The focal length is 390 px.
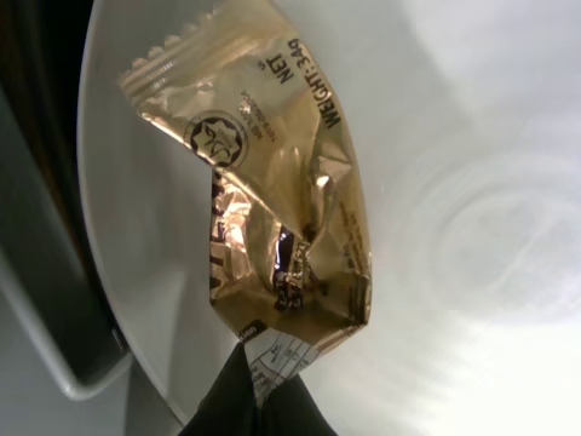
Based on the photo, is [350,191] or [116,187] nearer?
[350,191]

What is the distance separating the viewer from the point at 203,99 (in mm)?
85

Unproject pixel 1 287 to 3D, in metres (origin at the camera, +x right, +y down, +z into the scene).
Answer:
(-0.077, 0.019, 0.098)

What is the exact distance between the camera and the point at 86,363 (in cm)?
11.7

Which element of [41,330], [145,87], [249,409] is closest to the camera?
[249,409]

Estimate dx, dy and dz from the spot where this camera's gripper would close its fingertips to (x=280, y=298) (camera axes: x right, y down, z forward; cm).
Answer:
(0.6, -1.5, 0.0)

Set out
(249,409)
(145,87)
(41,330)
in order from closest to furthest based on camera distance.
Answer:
(249,409) → (145,87) → (41,330)

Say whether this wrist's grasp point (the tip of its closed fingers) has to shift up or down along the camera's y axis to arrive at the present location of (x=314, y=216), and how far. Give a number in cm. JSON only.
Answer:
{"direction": "up", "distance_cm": 3.5}

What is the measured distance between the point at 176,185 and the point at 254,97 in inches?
2.12

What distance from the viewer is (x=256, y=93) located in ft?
0.283

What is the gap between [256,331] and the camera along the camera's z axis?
0.090 meters

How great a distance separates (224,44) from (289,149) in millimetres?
27

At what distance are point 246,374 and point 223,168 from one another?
1.69 inches

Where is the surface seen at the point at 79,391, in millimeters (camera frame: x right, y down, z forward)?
(-64, 53, 114)

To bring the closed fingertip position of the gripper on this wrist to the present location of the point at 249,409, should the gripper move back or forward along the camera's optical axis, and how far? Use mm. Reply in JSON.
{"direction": "back", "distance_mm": 32}

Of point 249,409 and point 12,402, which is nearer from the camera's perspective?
point 249,409

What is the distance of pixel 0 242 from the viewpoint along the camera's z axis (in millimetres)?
98

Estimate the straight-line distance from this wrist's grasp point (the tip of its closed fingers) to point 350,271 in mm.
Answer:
31

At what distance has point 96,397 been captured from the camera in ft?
0.390

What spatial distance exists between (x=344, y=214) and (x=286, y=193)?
0.050 ft

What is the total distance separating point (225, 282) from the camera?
0.096 metres

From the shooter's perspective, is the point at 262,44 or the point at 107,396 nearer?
the point at 262,44

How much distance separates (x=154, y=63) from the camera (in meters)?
0.083

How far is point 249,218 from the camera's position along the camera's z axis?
93 millimetres

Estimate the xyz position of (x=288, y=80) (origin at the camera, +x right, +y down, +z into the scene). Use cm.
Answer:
(-0.1, -3.0, 8.7)

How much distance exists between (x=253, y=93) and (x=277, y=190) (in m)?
0.022

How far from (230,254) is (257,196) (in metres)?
0.016
